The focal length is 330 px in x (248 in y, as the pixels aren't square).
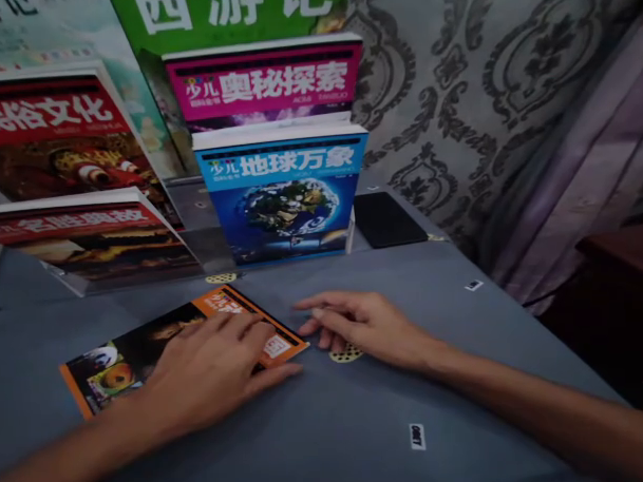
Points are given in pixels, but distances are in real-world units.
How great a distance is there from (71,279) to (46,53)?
288 mm

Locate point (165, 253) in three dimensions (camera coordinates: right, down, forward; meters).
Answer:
(-0.186, 0.019, 0.377)

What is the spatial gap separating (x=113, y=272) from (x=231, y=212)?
0.191 metres

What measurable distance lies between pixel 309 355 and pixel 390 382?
78 mm

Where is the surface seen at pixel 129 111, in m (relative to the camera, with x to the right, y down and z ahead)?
(-0.176, -0.155, 0.312)

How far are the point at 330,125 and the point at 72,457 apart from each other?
39.0 centimetres

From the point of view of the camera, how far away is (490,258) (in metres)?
1.086

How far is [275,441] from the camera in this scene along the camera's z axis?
233 mm

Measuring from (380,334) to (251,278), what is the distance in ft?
0.647

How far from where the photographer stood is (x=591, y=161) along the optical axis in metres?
0.818

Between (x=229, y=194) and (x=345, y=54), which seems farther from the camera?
(x=229, y=194)

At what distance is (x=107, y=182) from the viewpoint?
31.9cm

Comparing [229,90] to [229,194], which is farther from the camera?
[229,194]

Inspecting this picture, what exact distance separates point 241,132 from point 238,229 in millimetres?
125

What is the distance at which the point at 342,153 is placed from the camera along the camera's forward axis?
0.320m

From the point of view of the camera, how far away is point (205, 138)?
0.300m

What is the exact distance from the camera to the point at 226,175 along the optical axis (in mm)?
308

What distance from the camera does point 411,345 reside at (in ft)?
0.852

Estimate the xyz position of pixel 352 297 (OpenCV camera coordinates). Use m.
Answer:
(0.027, 0.068, 0.299)

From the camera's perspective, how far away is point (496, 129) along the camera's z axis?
0.804 meters
